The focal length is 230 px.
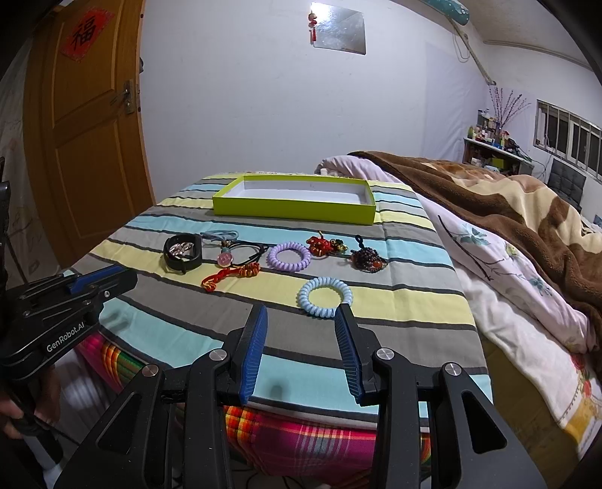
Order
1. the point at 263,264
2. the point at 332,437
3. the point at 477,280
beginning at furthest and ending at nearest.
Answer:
1. the point at 477,280
2. the point at 263,264
3. the point at 332,437

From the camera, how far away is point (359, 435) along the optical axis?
11.3 cm

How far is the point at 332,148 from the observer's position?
1480 mm

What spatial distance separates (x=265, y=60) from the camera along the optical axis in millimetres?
1035

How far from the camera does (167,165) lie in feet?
4.043

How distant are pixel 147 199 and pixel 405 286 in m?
1.214

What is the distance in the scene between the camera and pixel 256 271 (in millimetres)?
257

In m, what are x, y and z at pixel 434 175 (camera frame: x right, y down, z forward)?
(0.463, -0.265, 0.667)

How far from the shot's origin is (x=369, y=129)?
1468 millimetres

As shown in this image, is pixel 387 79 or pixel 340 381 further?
pixel 387 79

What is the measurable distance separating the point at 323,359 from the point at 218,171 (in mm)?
1442

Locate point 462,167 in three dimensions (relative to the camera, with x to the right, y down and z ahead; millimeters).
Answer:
(778, -410, 855)

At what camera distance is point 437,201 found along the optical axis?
605 millimetres

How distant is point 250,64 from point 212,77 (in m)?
0.236

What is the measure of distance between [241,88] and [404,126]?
4.108 ft

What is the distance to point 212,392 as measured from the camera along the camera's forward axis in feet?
0.192

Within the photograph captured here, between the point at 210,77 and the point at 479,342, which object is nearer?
the point at 479,342

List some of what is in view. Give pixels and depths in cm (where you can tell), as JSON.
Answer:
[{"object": "striped cloth", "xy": [181, 320], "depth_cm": 19.7}, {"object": "pale blue coil band", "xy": [326, 296]}, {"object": "green box", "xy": [294, 214], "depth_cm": 37.0}]
